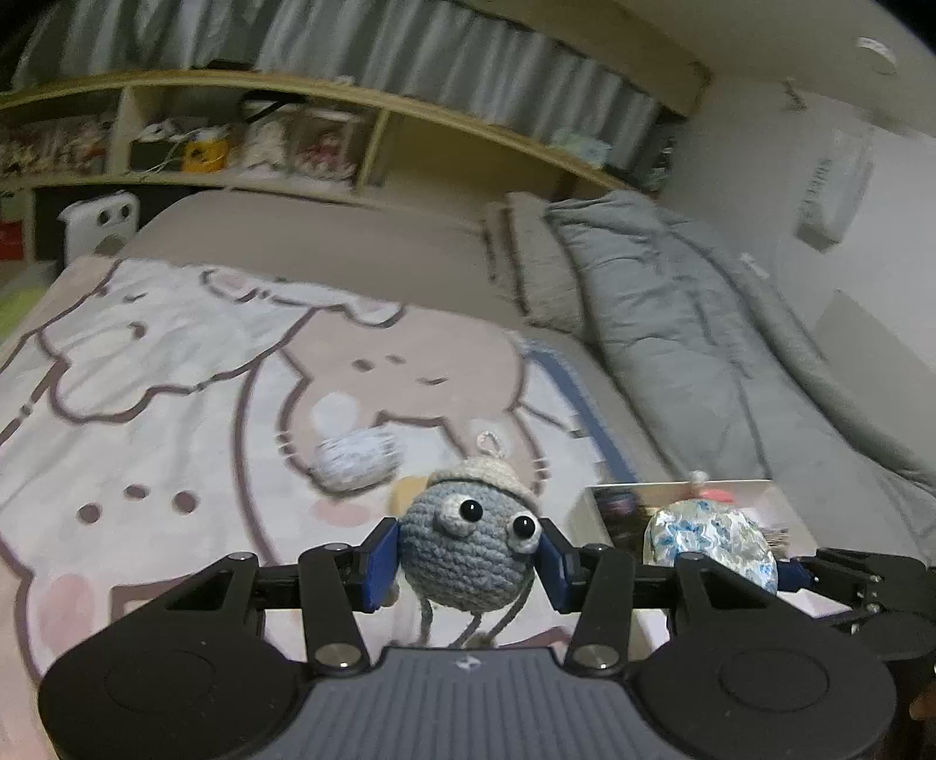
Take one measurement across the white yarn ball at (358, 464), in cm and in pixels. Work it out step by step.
Actual size ≈ 4.8 cm
Endpoints: (350, 431), (365, 488)
Size in pixels = √((365 - 350)² + (488 - 431)²) = 59 px
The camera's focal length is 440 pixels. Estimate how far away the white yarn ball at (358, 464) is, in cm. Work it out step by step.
Distance from the camera = focal length × actual size / size in pixels = 440 × 4.8 / 59 = 35.8 cm
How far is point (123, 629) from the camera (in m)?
0.052
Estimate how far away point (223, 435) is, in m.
0.336
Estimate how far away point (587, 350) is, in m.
0.836
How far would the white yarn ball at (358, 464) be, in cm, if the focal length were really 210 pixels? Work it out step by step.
Distance from the camera = focal length × actual size / size in pixels = 210 × 4.8 / 59 = 17.1 cm
